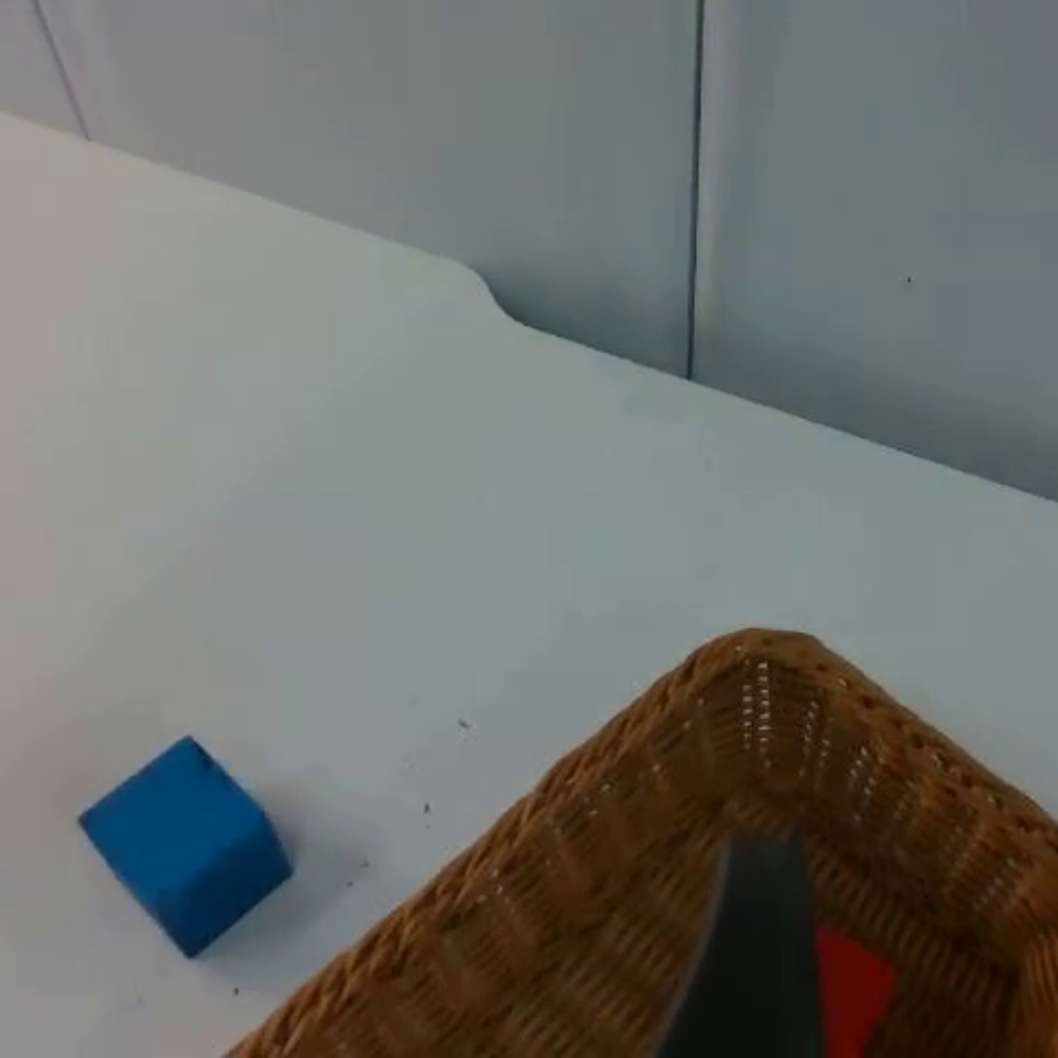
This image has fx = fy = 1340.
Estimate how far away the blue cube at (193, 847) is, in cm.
50.2
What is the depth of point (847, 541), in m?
0.63
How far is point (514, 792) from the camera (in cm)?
55.0
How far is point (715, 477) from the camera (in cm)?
65.6
